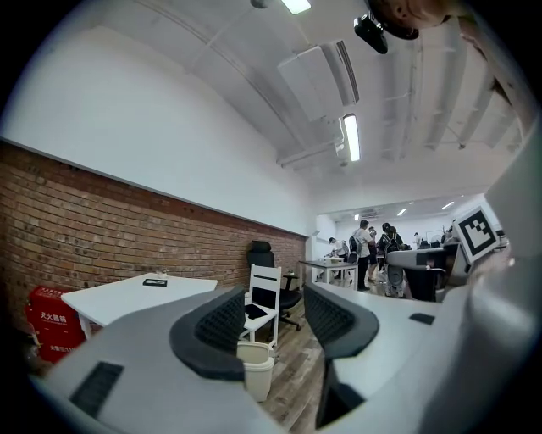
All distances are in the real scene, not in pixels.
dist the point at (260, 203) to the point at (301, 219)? Around 154 centimetres.
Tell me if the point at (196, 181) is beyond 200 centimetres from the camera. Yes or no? No
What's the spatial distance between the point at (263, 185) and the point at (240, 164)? 52 centimetres
